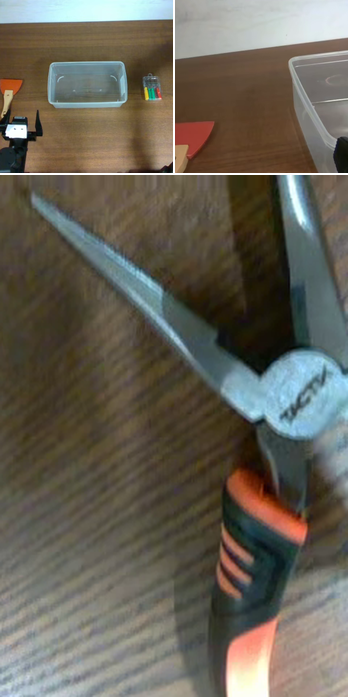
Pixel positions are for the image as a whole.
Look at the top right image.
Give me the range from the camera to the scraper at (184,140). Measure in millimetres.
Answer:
299 mm
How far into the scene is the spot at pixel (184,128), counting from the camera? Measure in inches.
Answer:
13 in
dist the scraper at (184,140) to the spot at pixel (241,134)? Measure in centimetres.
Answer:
9 cm
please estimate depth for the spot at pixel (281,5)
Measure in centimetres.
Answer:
56 cm
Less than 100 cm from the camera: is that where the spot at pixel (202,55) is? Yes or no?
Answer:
yes
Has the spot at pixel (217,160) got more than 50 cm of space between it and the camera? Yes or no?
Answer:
no
